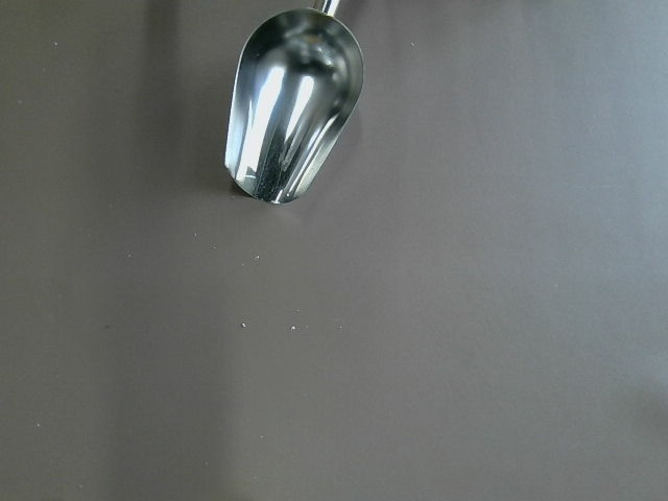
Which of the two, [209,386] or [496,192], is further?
[496,192]

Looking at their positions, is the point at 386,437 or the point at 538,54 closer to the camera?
the point at 386,437

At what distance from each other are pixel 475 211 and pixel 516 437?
186 millimetres

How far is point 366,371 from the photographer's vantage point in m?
0.386

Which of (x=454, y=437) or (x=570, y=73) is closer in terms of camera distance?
(x=454, y=437)

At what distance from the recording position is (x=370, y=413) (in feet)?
1.255

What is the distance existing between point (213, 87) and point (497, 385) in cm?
33.9

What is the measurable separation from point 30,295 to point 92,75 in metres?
0.186

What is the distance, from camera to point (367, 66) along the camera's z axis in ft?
1.361

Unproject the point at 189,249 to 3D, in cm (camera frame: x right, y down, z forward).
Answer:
(-11.7, 0.1, 38.9)

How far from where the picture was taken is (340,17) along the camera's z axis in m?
0.417

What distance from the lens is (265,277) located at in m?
0.390

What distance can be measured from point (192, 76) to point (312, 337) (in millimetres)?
239

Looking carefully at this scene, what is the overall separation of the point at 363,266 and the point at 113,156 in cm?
22.3

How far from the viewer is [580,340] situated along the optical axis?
398mm

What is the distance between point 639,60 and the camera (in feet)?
1.409

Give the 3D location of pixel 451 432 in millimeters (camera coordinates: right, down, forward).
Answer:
(92, 146, 384)

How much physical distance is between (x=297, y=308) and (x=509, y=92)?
26.0cm

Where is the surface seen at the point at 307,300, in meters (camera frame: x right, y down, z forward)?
(-0.023, 0.041, 0.389)

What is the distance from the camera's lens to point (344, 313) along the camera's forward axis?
0.390 m

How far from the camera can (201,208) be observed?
15.46 inches
